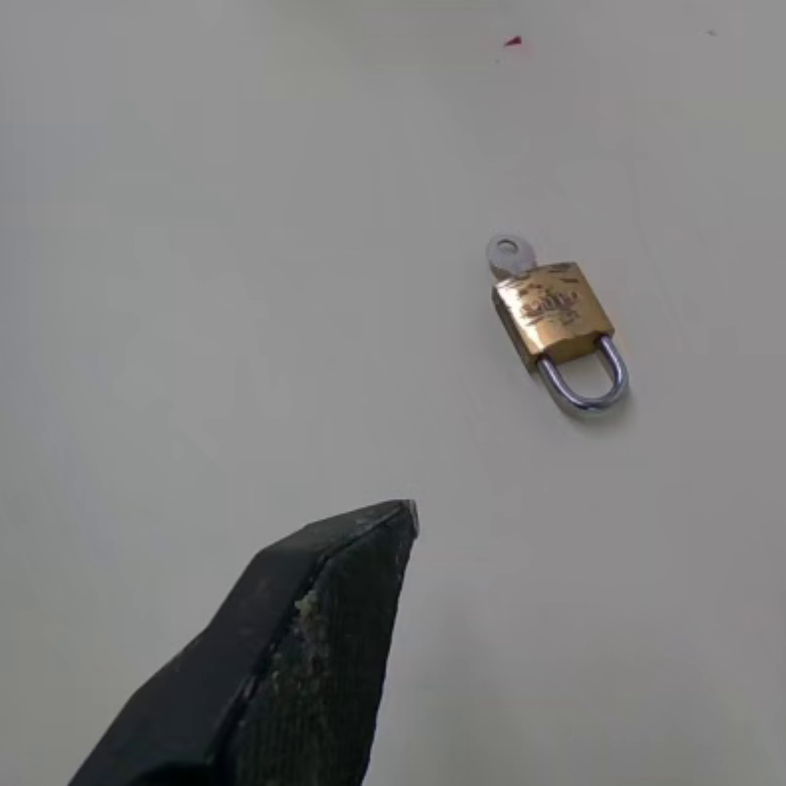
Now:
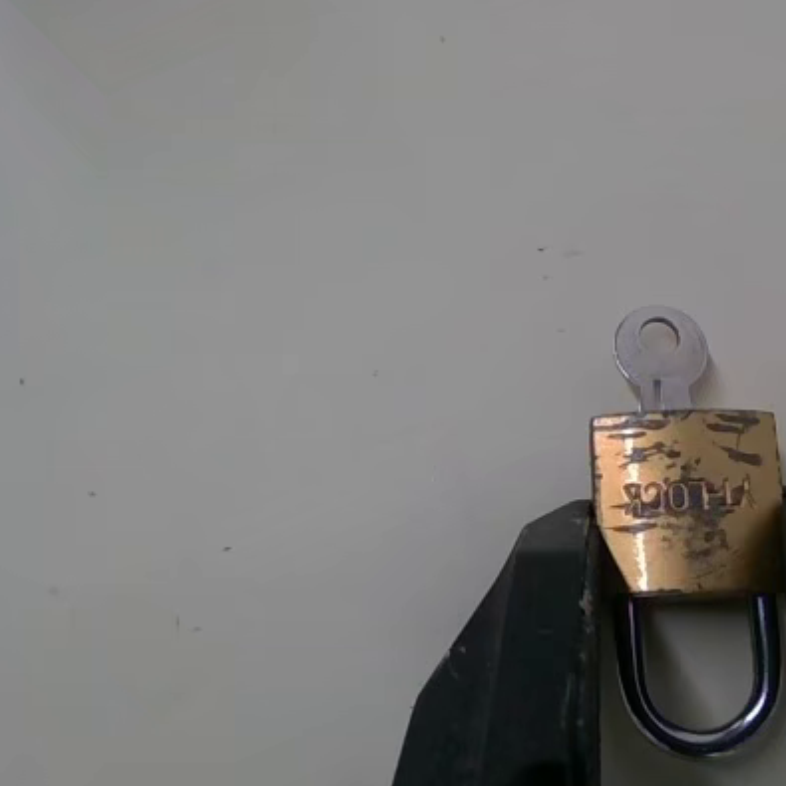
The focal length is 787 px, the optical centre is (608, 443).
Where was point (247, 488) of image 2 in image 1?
[320, 263]
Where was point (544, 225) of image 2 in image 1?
[504, 162]
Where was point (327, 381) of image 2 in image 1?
[371, 218]
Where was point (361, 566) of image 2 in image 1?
[387, 309]
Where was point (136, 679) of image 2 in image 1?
[243, 351]
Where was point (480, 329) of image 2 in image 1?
[464, 206]
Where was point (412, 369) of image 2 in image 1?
[423, 219]
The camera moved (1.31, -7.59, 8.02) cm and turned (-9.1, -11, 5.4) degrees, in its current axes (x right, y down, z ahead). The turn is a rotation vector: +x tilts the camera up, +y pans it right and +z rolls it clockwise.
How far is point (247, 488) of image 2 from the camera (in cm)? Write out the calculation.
Match in image 1: (320, 263)
Lens distortion: small
With the camera's turn undone = (320, 263) rotated by (9.1, 11, -5.4) degrees = (452, 160)
Disparity in y = 160 - 488 = -328 px
Pixels from centre = 160 - 443 = -283 px
Depth = (focal length * move down - pixels from centre * move ahead) / disparity = (787 * (-7.59) - (-283) * 8.02) / (-328) = (-5973.33 - (-2269.66)) / (-328) = -3703.67 / (-328) = 11.3 cm
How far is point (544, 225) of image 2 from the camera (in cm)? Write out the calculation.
Match in image 1: (504, 162)
Lens distortion: small
With the camera's turn undone = (504, 162) rotated by (9.1, 11, -5.4) degrees = (620, 20)
Disparity in y = 20 - 225 = -205 px
Pixels from centre = 20 - 443 = -423 px
Depth = (focal length * move down - pixels from centre * move ahead) / disparity = (787 * (-7.59) - (-423) * 8.02) / (-205) = (-5973.33 - (-3392.46)) / (-205) = -2580.87 / (-205) = 12.6 cm
